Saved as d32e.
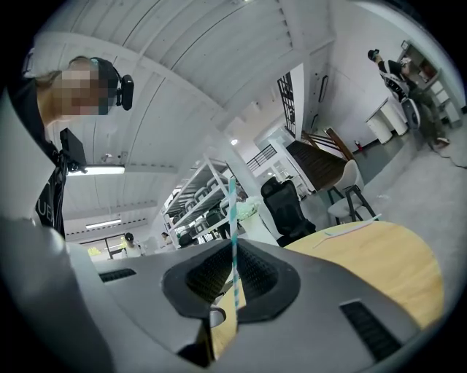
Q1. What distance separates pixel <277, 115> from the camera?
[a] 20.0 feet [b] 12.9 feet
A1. a

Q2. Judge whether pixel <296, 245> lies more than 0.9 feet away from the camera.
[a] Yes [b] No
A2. a

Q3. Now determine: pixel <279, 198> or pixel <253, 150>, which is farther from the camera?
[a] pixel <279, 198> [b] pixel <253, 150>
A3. b

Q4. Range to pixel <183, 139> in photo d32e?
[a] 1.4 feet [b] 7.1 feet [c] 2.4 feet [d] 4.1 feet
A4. b

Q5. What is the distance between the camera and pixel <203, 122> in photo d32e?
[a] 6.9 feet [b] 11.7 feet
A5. a

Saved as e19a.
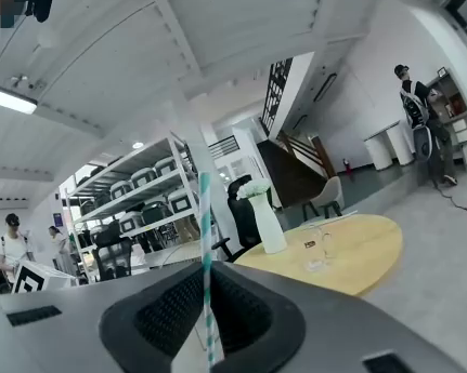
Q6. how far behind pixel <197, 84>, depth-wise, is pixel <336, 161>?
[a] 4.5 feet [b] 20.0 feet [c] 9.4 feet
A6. c

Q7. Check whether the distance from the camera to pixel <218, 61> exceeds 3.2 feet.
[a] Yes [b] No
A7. a

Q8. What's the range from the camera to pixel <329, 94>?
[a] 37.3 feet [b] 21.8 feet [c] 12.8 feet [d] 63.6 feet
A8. c

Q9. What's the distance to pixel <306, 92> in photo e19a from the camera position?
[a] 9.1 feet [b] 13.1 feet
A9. b

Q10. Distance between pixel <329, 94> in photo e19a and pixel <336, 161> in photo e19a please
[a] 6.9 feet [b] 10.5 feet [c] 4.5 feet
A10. a

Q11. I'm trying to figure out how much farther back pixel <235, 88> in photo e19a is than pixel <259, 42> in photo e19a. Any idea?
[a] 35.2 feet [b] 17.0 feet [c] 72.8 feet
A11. b

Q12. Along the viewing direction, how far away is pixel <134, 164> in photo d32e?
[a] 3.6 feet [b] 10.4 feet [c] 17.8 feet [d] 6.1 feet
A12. d

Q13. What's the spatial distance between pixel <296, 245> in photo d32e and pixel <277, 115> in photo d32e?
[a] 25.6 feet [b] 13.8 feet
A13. a

